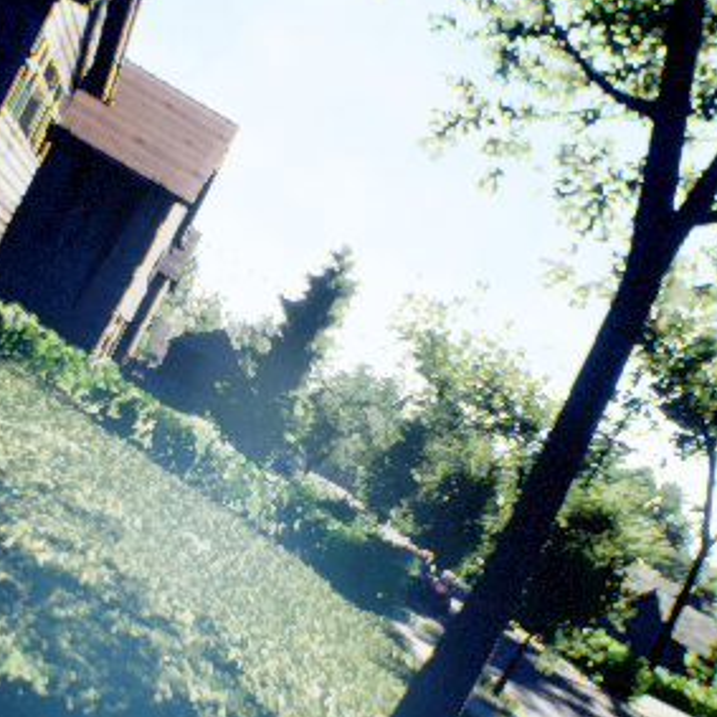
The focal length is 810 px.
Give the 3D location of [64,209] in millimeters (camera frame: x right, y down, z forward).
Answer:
(-9631, -4766, 25926)

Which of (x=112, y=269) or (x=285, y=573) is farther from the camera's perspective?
(x=112, y=269)

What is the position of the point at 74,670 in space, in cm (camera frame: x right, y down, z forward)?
(-225, 247, 593)

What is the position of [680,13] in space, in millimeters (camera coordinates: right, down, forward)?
(4038, -4358, 11846)

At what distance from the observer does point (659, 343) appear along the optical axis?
149 ft

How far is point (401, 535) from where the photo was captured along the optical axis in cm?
6740

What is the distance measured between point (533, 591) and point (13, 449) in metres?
13.7

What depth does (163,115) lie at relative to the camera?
1174 inches

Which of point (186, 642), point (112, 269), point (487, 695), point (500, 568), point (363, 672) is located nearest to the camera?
point (186, 642)

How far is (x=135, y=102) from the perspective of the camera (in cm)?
2939

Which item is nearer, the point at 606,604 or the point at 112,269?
the point at 606,604

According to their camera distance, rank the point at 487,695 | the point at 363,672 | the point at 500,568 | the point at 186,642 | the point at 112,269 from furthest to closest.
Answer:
the point at 112,269 > the point at 487,695 > the point at 363,672 > the point at 500,568 > the point at 186,642

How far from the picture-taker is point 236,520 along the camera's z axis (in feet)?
69.7

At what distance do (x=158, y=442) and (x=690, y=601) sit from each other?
64.4m

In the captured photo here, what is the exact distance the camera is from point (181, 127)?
98.0 ft

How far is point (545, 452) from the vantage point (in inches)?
458

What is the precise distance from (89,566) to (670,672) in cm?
5028

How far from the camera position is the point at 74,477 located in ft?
41.9

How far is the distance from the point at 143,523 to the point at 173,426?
32.2 feet

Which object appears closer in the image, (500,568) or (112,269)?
(500,568)

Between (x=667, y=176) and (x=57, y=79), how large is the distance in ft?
40.8

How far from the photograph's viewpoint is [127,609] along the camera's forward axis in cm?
791

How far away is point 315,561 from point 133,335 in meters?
33.5
